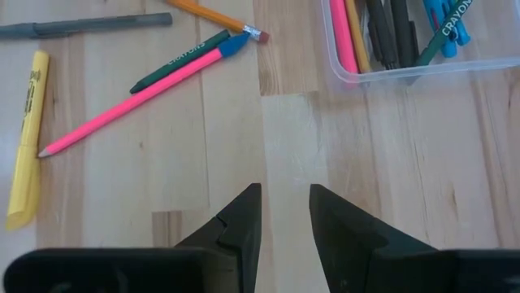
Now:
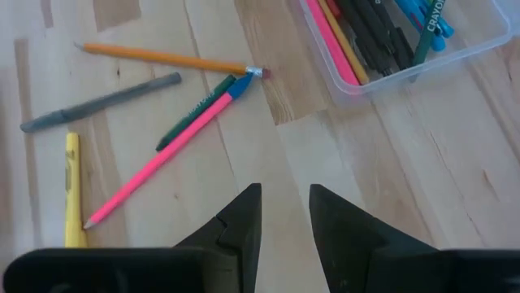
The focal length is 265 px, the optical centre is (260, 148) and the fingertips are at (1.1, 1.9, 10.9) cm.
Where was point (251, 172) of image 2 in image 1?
[224, 139]
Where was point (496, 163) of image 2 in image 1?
[467, 184]
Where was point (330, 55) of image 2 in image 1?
[333, 35]
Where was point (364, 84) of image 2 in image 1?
[362, 72]
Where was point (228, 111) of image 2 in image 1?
[215, 69]
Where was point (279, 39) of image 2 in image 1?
[287, 3]
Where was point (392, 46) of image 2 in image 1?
[399, 40]
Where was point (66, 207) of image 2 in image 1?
[22, 131]
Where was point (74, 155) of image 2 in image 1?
[40, 77]
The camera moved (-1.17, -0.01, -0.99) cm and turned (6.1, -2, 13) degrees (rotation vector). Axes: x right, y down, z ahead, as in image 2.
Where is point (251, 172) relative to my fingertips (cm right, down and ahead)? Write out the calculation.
In image 1: (224, 139)
Lens distortion: small
Without the rotation = (224, 139) rotated by (-6.1, 2, -13) degrees = (235, 174)
Shift in x = 235 - 251 = -16 px
Pixels from centre = 235 - 260 = -25 px
Depth = (focal length × move right - pixels from centre × move ahead) / shift = (265 × (-1.17) - (-25) × (-0.99)) / (-16) = (-310.05 - 24.75) / (-16) = -334.8 / (-16) = 20.9 cm
Right of the camera = (x - centre x) × depth / focal length = (251 - 260) × 20.9 / 265 = -0.7 cm
Down from the camera = (y - centre y) × depth / focal length = (172 - 148) × 20.9 / 265 = 1.9 cm
From the fingertips = (right, down, depth) - fingertips = (-0.7, 1.9, 20.9) - (1.1, 1.9, 10.9) = (-1.8, 0.0, 10.0) cm
Between the fingers? no
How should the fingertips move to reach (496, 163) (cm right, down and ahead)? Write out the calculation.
In image 1: (467, 184)
Lens distortion: small
Without the rotation = (467, 184) rotated by (-6.1, 2, -13) degrees = (491, 163)
Shift in x = 491 - 496 = -5 px, too small to triangulate
Depth ≈ 19.0 cm
Right of the camera ≈ 17.1 cm
Down from the camera ≈ 1.1 cm
From the fingertips = (right, down, depth) - fingertips = (17.1, 1.1, 19.0) - (1.1, 1.9, 10.9) = (16.0, -0.8, 8.1) cm
Between the fingers? no
